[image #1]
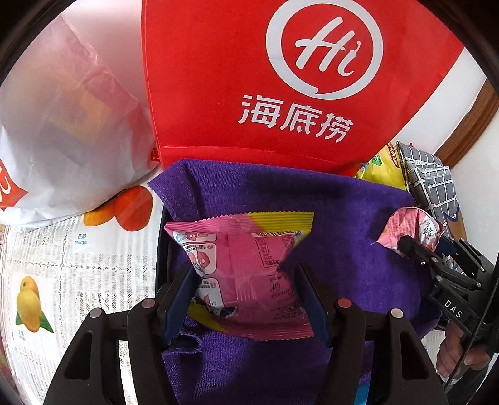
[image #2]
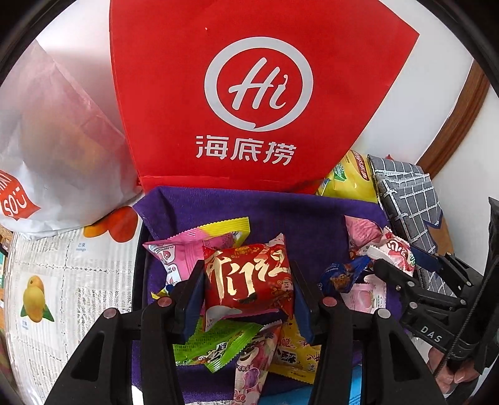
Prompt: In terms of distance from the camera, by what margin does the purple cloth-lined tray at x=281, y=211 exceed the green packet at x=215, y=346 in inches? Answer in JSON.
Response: {"result_in": 4.9}

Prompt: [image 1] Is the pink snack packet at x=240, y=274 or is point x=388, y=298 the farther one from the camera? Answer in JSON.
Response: {"result": "point x=388, y=298"}

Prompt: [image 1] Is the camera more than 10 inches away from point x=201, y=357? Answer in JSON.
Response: {"result": false}

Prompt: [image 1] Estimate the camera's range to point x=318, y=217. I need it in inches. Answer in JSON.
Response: {"result_in": 7.6}

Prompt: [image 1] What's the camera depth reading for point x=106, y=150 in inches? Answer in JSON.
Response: {"result_in": 4.6}

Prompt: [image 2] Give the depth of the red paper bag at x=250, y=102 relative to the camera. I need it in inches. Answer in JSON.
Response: {"result_in": 5.2}

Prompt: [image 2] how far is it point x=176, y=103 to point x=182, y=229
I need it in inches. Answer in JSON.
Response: {"result_in": 5.2}

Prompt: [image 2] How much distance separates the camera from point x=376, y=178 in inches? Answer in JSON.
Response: {"result_in": 10.6}

